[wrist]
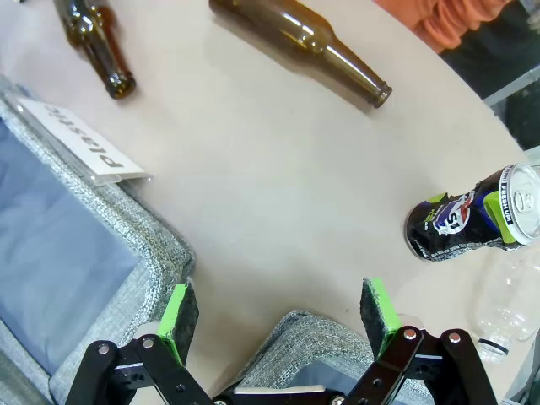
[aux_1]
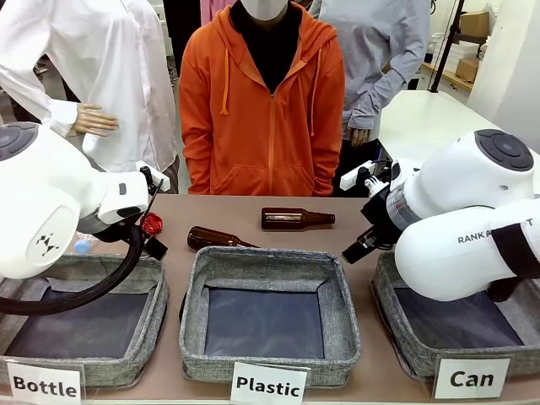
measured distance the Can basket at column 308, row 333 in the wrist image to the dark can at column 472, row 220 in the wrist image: 6.1 inches
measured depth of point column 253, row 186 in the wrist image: 10.3 inches
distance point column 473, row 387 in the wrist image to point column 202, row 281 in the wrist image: 8.5 inches
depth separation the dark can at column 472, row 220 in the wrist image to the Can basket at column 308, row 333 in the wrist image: 1.4 inches
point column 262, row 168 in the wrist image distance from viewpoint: 10.4 inches
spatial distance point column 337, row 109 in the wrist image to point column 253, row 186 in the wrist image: 4.4 inches
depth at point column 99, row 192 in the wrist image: 6.2 inches
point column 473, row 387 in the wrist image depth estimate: 2.4 inches
